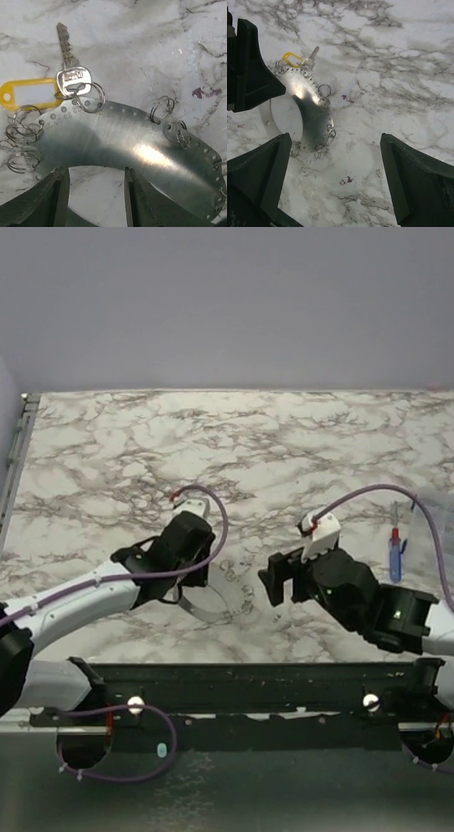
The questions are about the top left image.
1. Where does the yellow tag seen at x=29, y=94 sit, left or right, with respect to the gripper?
Left.
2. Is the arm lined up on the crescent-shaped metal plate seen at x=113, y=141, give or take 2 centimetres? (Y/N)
N.
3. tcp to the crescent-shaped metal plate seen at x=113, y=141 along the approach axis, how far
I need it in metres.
Roughly 0.051 metres.
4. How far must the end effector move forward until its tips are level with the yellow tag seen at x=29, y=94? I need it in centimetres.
Roughly 7.1 centimetres.
